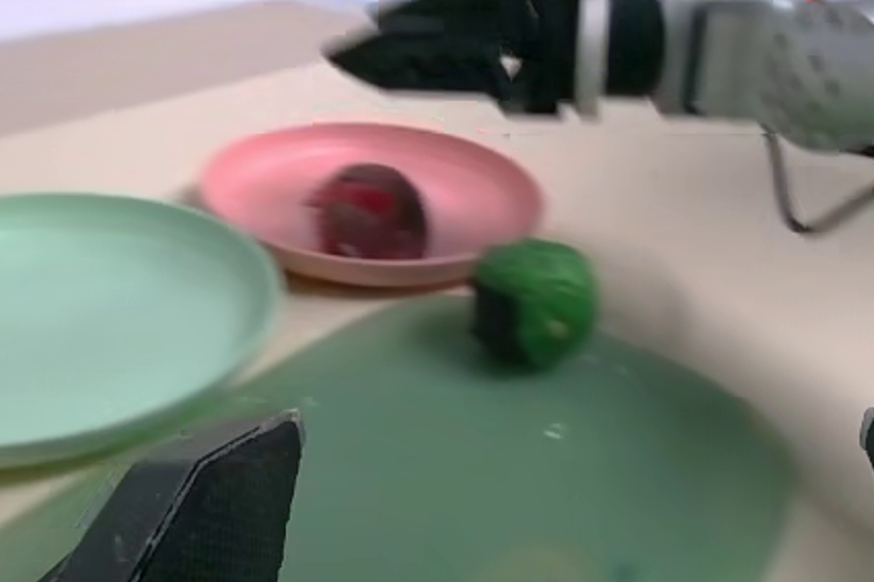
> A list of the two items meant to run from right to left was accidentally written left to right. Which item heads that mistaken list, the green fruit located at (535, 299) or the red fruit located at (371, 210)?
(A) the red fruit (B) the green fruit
(A) the red fruit
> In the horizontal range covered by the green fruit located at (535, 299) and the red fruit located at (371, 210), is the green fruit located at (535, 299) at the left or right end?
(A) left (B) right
(B) right
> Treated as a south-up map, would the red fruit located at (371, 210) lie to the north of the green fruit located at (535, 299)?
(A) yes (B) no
(B) no
